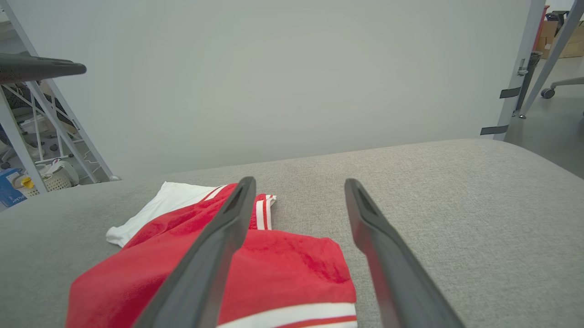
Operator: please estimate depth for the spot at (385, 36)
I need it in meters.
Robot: About 0.450 m.
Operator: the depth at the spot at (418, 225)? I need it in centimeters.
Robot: About 22.9 cm.
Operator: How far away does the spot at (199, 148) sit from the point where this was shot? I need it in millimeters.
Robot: About 631 mm.
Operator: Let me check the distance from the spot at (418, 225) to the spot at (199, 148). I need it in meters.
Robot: About 0.569 m.
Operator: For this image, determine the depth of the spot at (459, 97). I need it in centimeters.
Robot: About 49.7 cm.
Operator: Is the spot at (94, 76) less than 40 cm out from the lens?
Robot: No.
